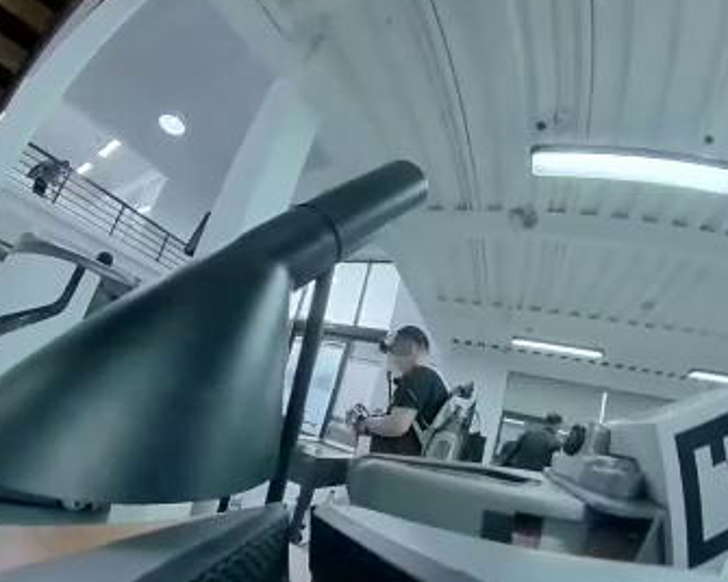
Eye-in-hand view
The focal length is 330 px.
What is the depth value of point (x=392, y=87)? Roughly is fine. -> Approximately 1.9 metres.
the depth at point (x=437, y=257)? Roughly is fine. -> Roughly 3.6 metres from the viewpoint.
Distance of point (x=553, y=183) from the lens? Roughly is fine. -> The depth is 2.3 metres.
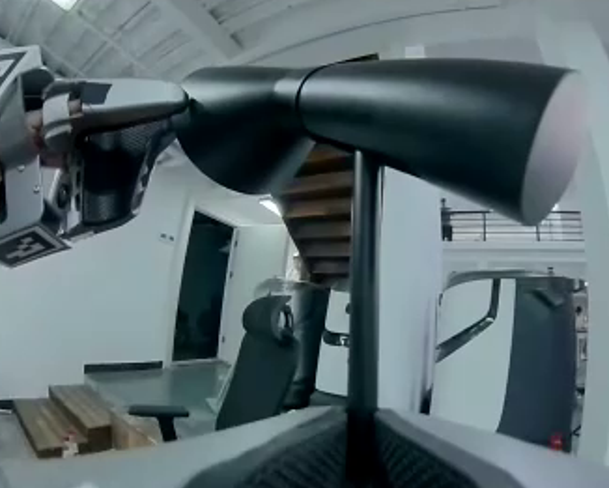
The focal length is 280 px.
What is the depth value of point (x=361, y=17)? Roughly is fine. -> Approximately 1.4 metres.
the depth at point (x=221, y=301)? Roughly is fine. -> Roughly 4.0 metres from the viewpoint.
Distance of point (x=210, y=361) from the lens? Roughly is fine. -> The depth is 3.7 metres.
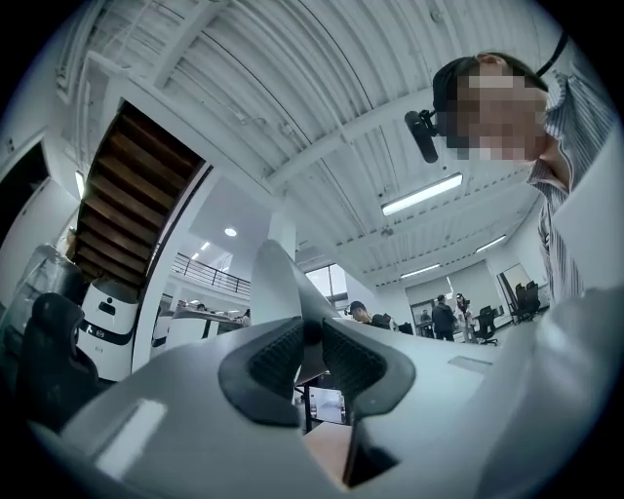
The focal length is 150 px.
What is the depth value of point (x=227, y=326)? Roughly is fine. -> Approximately 1.1 metres.
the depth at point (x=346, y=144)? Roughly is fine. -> Roughly 1.4 metres from the viewpoint.
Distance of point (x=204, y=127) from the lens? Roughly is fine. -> The depth is 0.9 metres.
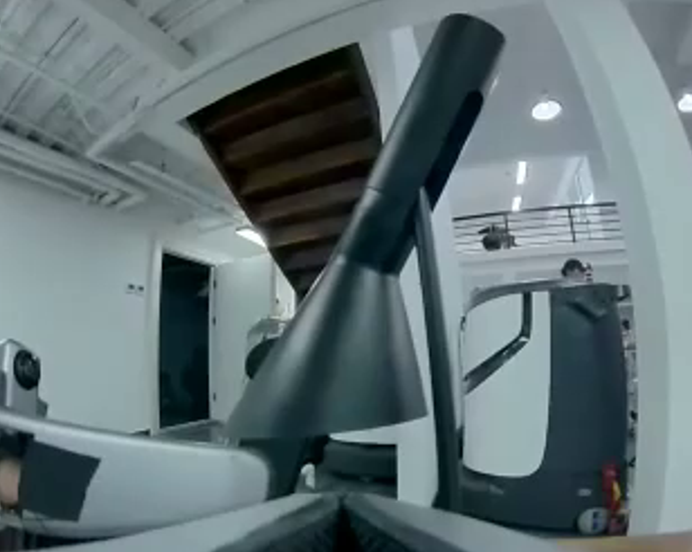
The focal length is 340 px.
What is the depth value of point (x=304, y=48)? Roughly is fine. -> Approximately 1.6 metres.
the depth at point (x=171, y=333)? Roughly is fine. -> Roughly 3.4 metres from the viewpoint.
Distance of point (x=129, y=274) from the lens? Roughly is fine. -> The depth is 3.0 metres.
